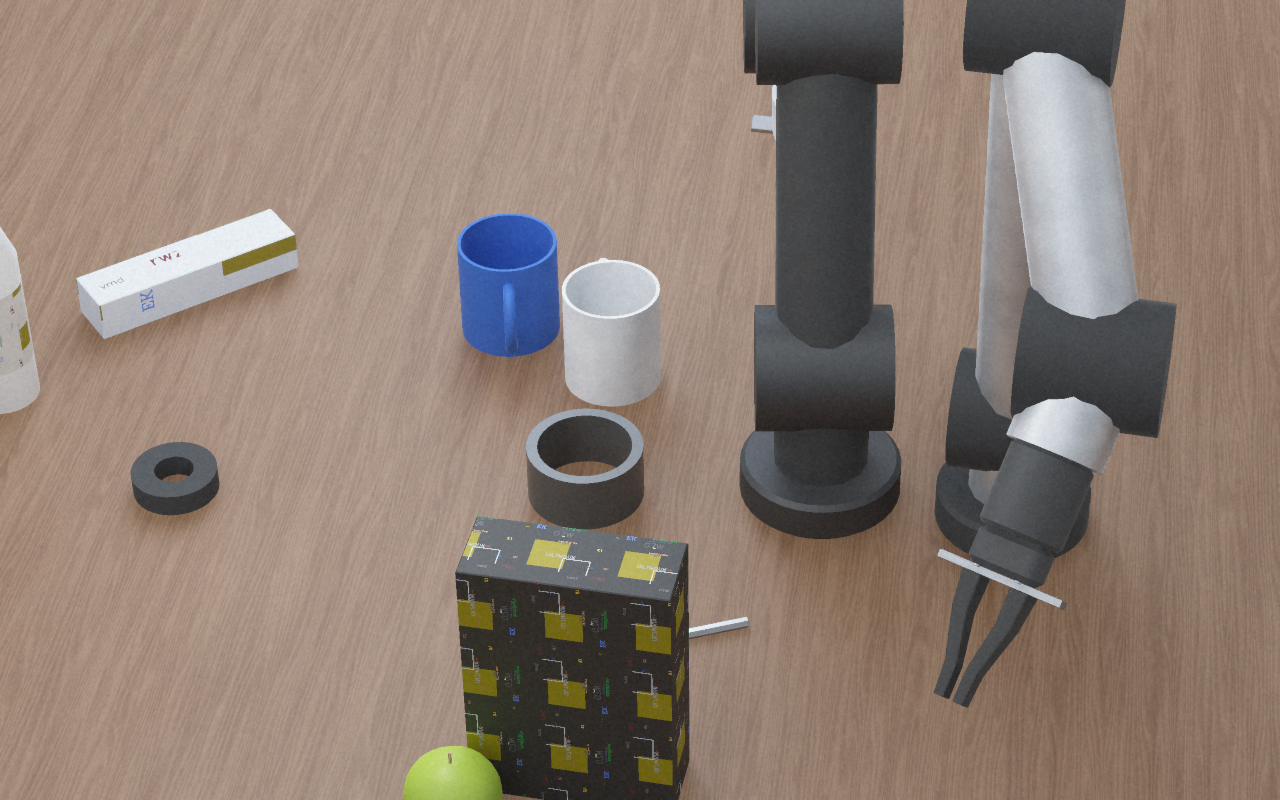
Verify: the mug near (509, 284) has smaller depth from the camera than point (489, 675).
A: No B: Yes
A
Which is closer to where the photo was taken from, point (1118, 387) or point (95, 181)?
A: point (1118, 387) B: point (95, 181)
A
I want to know how far point (977, 140) is from the camera.
A: 0.82 m B: 1.53 m C: 2.87 m D: 0.44 m
C
